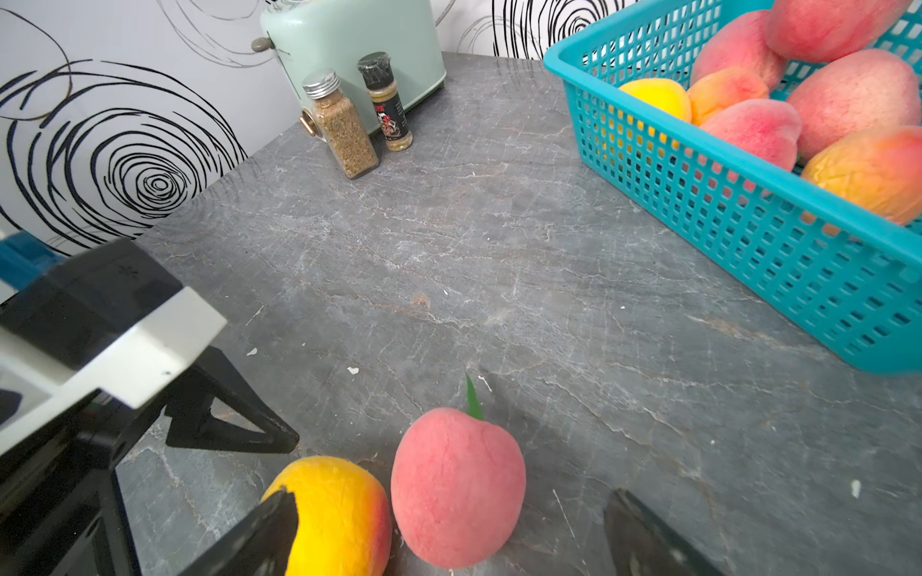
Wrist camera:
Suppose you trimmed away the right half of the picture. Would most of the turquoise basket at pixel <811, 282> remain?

No

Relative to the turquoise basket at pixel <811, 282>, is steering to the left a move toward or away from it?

Away from

